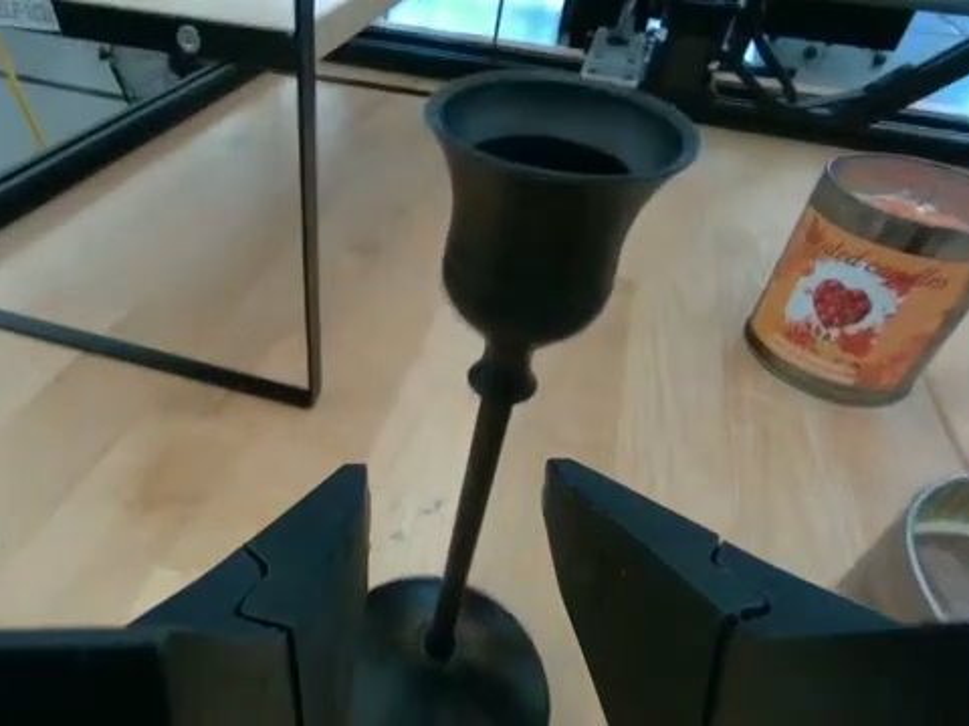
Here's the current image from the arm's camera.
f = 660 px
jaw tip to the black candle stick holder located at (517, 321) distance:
33 mm.
